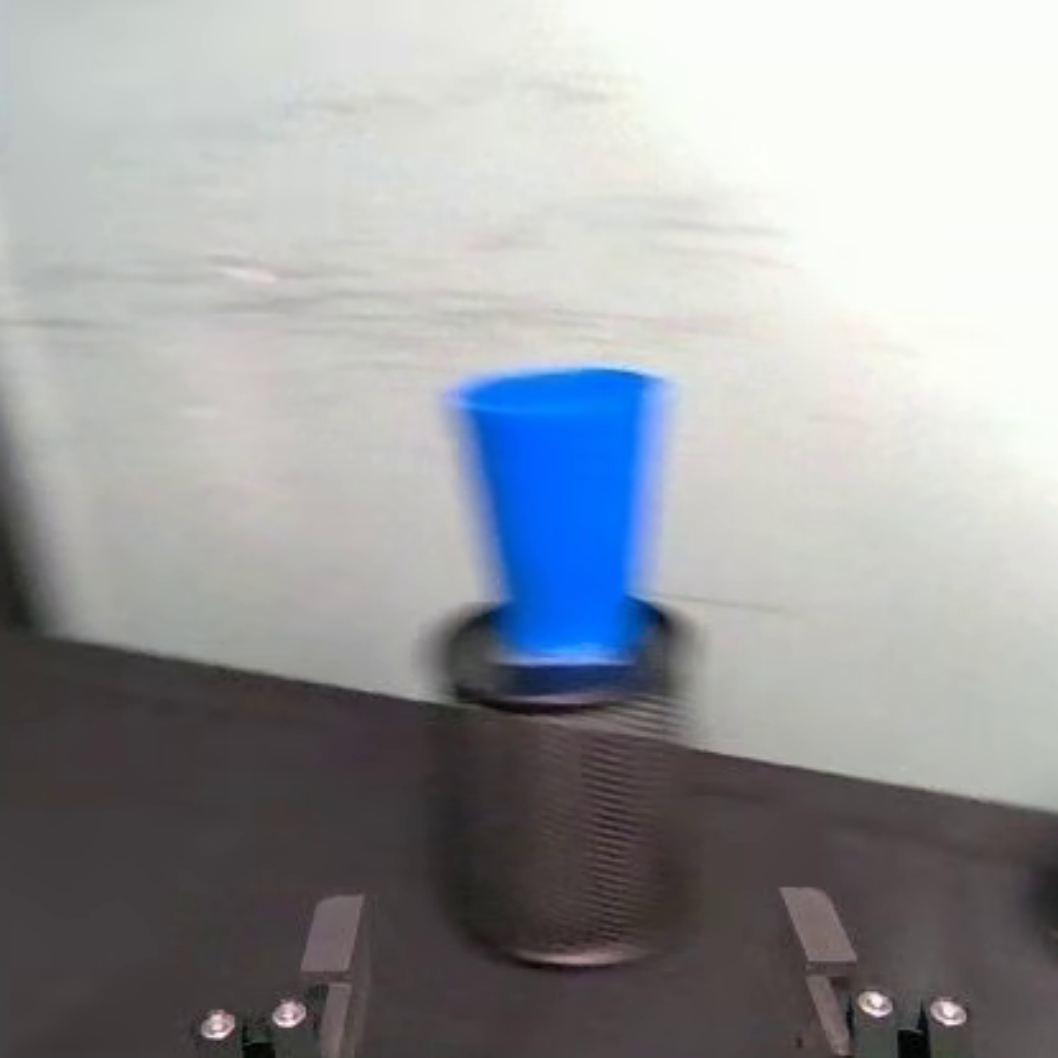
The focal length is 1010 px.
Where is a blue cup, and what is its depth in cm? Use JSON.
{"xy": [559, 437], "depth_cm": 28.2}
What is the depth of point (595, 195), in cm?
62.5
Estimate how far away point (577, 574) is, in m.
0.305
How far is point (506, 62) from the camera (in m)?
0.619
